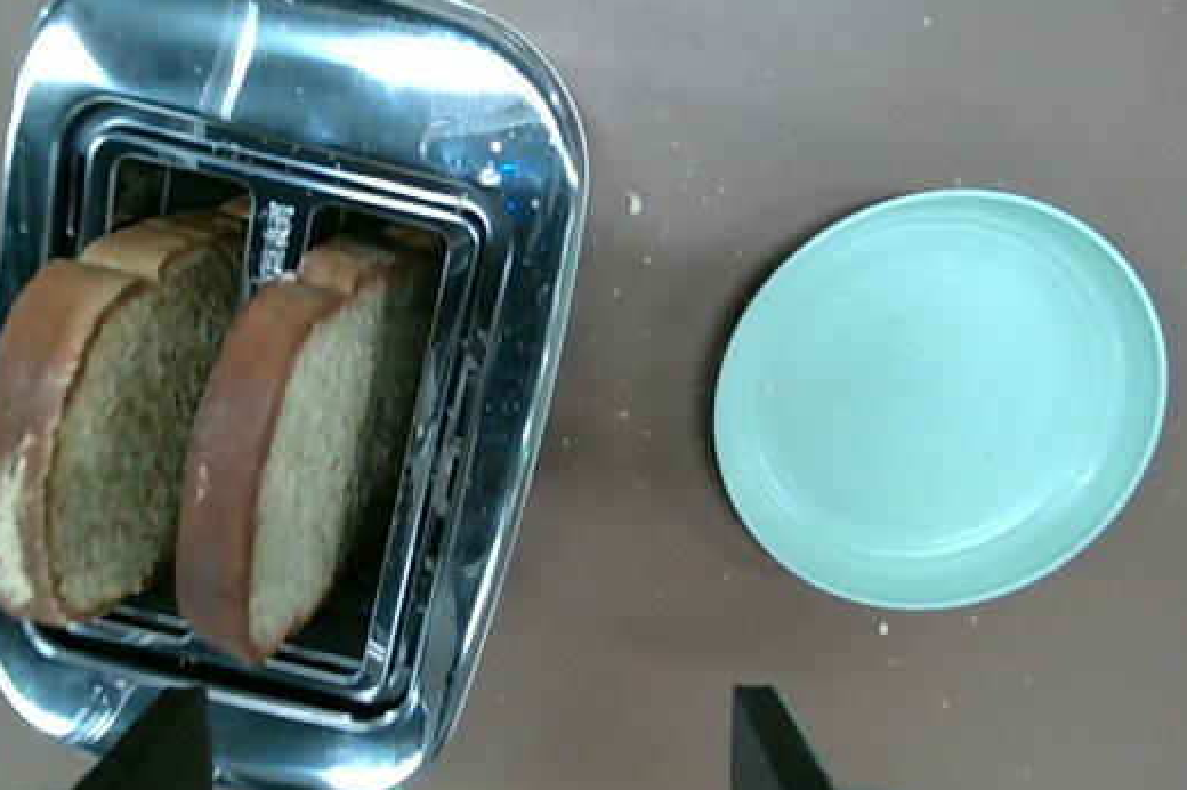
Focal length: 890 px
Q1. left or right: which way does the toaster go to reach the mint-green plate seen at (941, 393)?
A: left B: right
A1. B

Q2. Determine whether the bread slice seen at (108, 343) must move left or right to become horizontally centred in the image.
A: left B: right
A2. B

Q3. Hey, can you tell me if the mint-green plate seen at (941, 393) is wider than 100mm?
A: No B: Yes
A3. B

Q4. The bread slice won't move. To reach it, does the toaster go up or down in the image?
A: up B: down
A4. B

Q5. Versus the bread slice, is the mint-green plate seen at (941, 393) closer or farther in camera depth?
A: closer B: farther
A5. B

Q6. Camera-relative depth: does the toaster move closer or farther to get to the mint-green plate seen at (941, 393)?
A: closer B: farther
A6. B

